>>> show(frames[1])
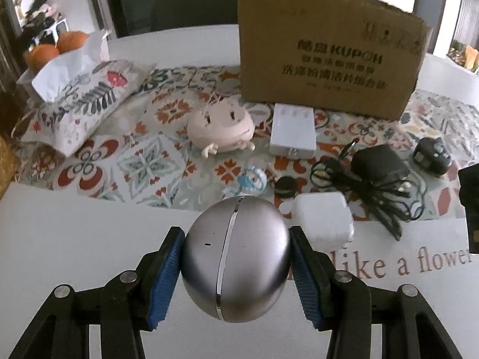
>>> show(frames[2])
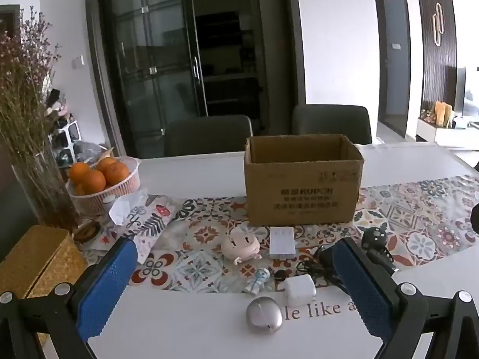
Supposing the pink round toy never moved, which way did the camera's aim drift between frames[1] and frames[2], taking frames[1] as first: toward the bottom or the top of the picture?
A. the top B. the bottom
A

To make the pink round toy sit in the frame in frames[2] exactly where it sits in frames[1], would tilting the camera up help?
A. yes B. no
B

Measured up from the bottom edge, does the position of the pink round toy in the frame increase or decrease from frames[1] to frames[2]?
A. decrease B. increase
A

